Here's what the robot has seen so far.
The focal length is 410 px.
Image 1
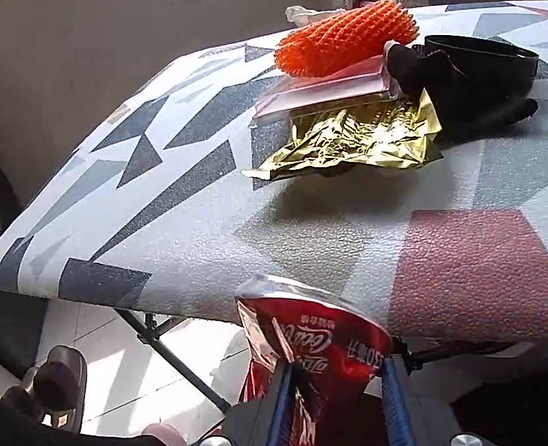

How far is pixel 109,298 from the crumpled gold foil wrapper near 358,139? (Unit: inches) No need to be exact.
~8 inches.

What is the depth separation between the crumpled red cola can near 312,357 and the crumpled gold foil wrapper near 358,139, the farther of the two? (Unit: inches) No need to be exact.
~5 inches.

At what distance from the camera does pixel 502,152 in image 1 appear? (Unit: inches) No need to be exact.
~8 inches.

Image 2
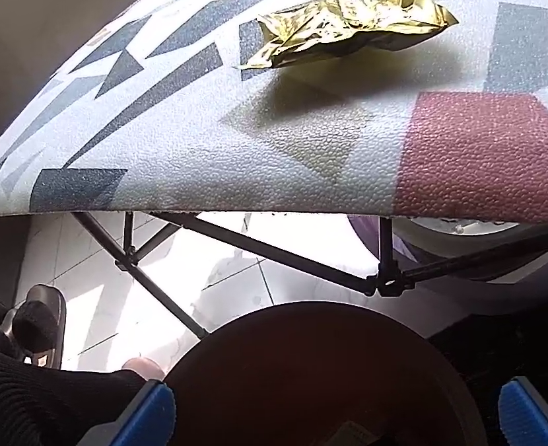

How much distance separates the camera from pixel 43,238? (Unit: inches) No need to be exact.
~48 inches.

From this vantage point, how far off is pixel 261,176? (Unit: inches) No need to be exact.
~7 inches.

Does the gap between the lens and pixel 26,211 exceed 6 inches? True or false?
True.

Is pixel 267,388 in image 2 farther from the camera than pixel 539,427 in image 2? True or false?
True.

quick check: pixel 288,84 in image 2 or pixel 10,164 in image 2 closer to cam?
Pixel 288,84 in image 2.

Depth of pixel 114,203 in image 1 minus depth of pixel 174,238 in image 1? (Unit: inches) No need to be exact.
~4 inches.

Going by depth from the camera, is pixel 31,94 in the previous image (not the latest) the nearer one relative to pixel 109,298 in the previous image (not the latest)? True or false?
False.

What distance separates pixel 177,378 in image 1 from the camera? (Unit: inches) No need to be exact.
~32 inches.

